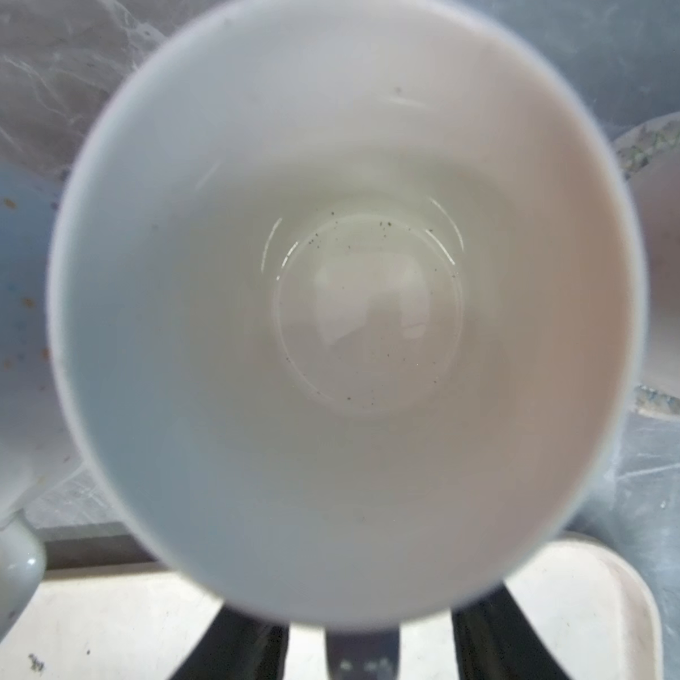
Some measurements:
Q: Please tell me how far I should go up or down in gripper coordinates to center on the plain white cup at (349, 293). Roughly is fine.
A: Up 4 centimetres.
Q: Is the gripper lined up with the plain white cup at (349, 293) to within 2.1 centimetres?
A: No.
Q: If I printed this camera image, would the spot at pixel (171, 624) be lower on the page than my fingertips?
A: Yes.
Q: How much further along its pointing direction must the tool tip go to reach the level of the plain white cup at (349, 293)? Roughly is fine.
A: 6 centimetres.
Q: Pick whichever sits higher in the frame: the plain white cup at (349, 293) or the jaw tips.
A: The plain white cup at (349, 293).
